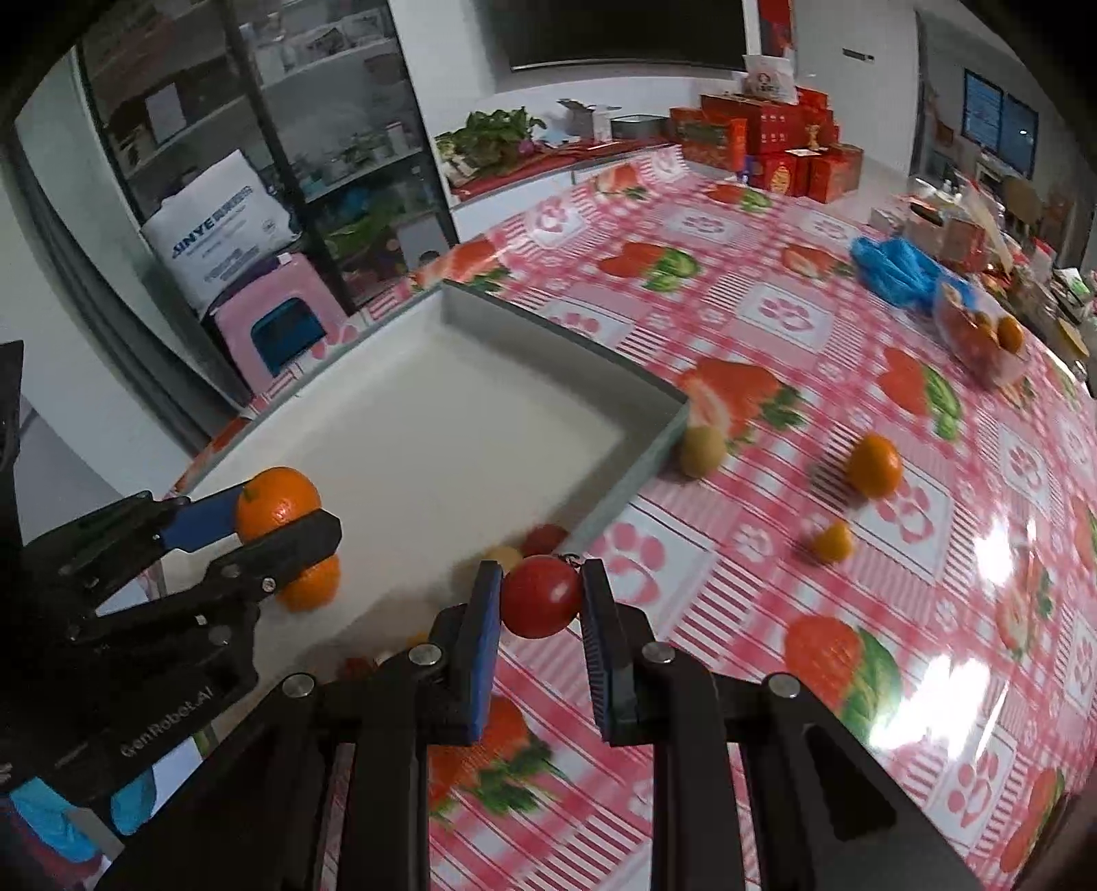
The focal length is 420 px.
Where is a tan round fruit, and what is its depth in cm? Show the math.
Position in the image: (703, 449)
Endpoints: (702, 425), (702, 477)
Size in pixels = 477 - 425 = 52 px
Physical size ~ 2.5 cm
Depth = focal length * physical size / size in pixels = 420 * 2.5 / 52 = 20.2 cm
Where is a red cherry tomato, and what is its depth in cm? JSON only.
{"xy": [539, 598], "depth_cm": 10.9}
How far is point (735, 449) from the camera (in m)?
0.21
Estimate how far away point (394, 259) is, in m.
1.31
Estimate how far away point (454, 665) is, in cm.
7.8
